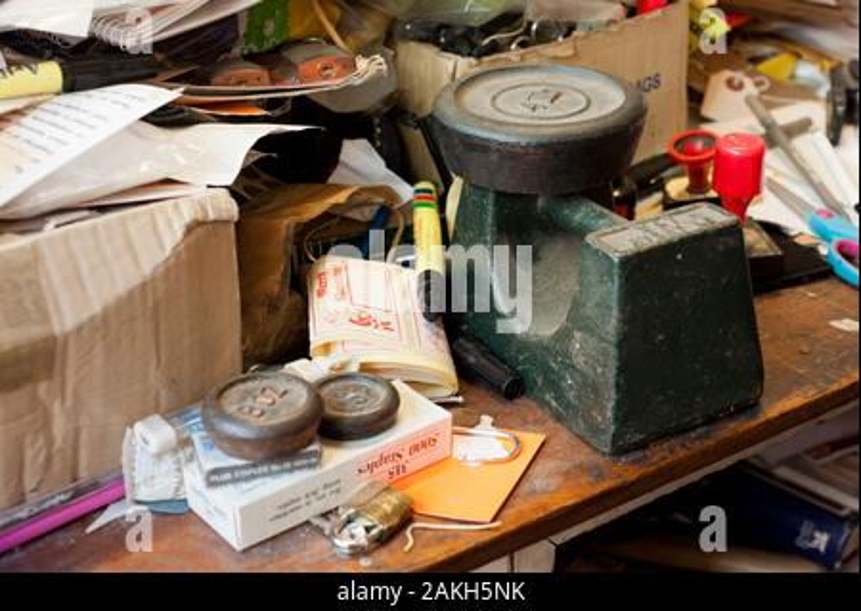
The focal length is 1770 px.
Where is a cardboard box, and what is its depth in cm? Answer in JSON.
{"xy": [326, 481], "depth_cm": 88.9}
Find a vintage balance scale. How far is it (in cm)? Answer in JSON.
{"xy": [596, 265], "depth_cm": 90.9}
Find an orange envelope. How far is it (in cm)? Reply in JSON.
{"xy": [469, 485], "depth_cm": 92.2}
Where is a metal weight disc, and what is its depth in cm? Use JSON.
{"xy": [538, 129], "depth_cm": 93.0}
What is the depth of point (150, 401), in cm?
92.3
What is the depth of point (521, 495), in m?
0.918
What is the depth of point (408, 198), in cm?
105.4
